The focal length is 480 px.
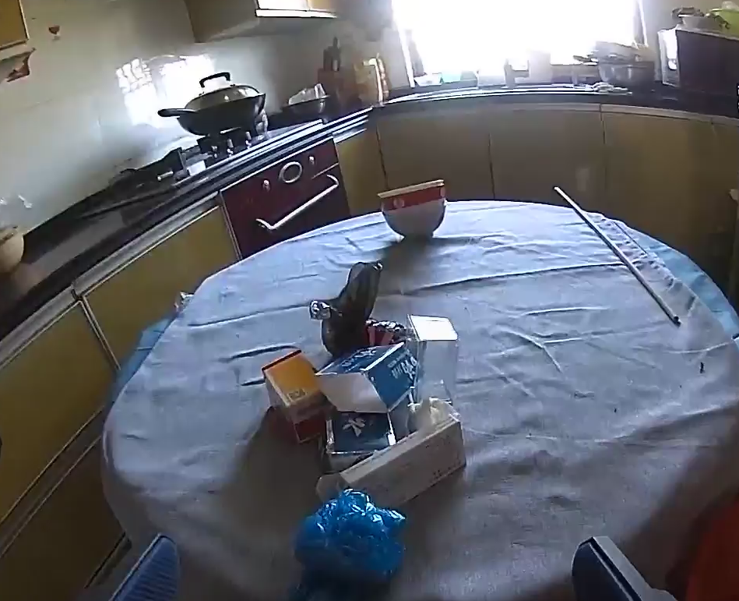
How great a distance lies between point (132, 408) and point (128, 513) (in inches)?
6.80

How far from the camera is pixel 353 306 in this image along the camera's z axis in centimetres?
53.1

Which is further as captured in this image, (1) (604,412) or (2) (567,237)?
(2) (567,237)

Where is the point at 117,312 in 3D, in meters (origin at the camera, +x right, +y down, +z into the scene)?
(-0.460, 0.005, 0.796)

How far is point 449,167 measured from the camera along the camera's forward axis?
70.98 inches

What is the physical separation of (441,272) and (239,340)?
313 millimetres

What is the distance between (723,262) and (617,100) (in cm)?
72.0

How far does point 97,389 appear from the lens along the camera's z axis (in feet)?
2.434

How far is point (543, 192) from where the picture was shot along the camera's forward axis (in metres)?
1.699

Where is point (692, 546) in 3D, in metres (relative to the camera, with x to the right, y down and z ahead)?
(0.277, 0.192, 0.295)

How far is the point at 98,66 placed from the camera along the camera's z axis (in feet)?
4.167

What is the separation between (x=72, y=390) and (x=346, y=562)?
25.77 inches

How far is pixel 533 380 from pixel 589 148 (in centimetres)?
142.0

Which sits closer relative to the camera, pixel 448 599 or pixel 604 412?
pixel 448 599

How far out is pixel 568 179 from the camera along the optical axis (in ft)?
5.366

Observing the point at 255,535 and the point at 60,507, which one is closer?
the point at 255,535

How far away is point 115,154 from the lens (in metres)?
1.377

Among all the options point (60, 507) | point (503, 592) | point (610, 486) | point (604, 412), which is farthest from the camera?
point (60, 507)

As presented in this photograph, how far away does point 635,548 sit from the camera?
0.888 feet

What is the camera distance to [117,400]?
575 mm

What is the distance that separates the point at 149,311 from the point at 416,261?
0.514 meters

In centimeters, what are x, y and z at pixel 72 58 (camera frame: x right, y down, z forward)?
(-91.9, -82.5, 116.9)

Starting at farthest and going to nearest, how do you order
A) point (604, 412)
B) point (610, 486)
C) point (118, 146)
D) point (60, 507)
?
point (118, 146) > point (60, 507) > point (604, 412) > point (610, 486)
